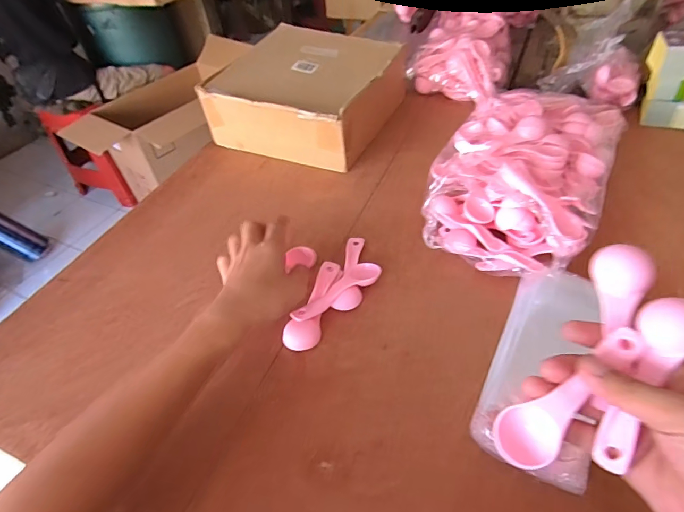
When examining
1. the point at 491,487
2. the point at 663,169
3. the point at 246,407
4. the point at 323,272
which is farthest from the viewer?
the point at 663,169

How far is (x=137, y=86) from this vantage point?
2.36m

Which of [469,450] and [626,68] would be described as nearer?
[469,450]

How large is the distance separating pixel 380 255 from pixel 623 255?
0.27 m

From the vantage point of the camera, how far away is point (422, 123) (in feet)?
2.37

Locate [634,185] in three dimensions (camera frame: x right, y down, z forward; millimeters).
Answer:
(410, -98, 559)

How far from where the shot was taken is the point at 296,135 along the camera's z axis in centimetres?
62.6

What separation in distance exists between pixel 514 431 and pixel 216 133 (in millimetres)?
658

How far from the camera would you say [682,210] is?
516 millimetres

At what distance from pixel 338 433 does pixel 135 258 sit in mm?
365

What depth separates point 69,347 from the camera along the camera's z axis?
449mm

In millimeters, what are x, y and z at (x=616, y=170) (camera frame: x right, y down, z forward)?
(400, -124, 582)

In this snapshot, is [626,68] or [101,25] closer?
[626,68]

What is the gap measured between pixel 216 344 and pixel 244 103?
42.0cm

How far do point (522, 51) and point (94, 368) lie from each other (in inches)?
42.33

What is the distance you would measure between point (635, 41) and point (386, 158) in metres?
0.72

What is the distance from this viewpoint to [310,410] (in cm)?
37.2

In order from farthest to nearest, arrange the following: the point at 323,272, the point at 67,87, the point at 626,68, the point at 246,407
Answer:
the point at 67,87 → the point at 626,68 → the point at 323,272 → the point at 246,407

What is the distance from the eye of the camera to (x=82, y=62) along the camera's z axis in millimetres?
2286

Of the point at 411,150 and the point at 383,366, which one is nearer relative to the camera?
the point at 383,366

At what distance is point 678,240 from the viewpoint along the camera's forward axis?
47.8 cm

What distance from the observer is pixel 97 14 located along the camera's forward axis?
2.26m

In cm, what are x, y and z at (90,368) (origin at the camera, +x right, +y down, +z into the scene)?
(-26.6, 11.9, 43.1)
